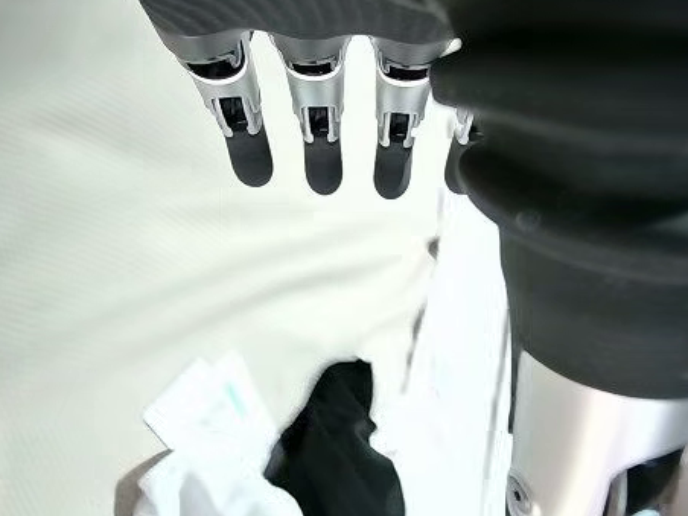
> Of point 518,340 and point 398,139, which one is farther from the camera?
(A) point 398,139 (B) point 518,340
A
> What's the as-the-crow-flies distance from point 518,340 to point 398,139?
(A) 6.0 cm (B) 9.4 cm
B
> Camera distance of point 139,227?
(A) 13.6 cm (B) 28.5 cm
B
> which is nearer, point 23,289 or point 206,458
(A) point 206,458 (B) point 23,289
B
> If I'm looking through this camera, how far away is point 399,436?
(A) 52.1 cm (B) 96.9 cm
A
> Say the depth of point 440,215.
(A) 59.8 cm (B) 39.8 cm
A
